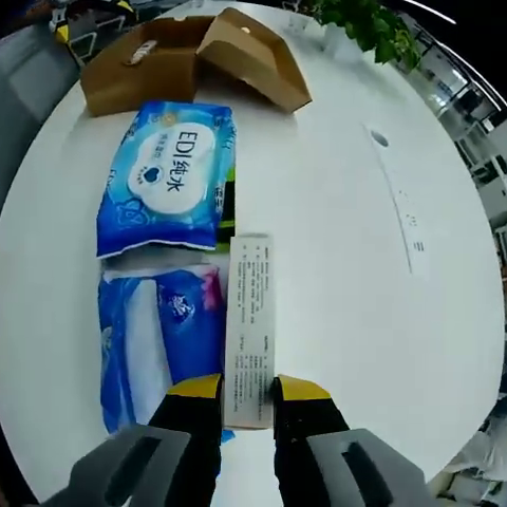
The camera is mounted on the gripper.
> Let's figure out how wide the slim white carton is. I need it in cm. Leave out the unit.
2.7
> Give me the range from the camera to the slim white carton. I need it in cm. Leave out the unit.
12.8
